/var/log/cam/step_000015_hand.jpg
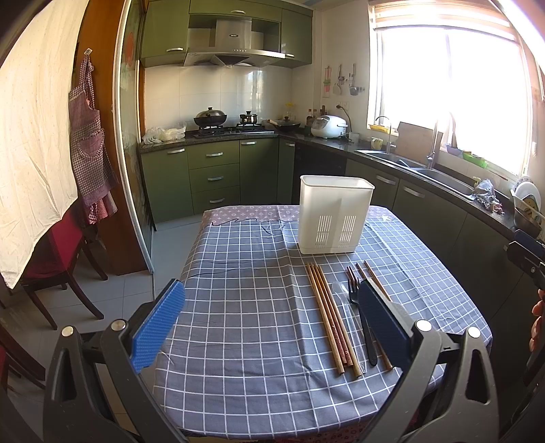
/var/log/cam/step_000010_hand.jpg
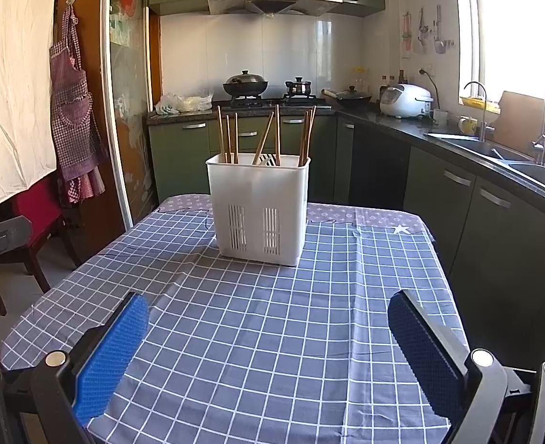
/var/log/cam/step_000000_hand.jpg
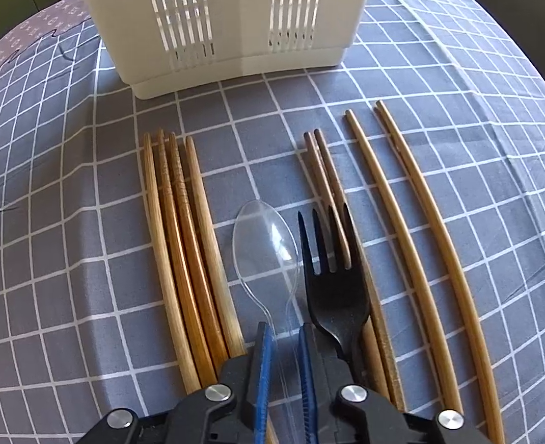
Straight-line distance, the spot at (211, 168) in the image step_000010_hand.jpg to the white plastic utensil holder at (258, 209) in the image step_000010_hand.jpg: 3.5 inches.
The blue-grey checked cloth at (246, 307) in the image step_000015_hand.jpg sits 12.7 inches from the camera.
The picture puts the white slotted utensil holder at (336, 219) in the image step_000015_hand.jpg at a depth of 15.8 inches.
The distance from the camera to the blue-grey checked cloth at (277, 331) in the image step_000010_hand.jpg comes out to 13.2 inches.
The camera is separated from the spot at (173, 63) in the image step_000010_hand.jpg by 80.2 inches.
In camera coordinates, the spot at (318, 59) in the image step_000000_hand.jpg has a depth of 6.7 inches.
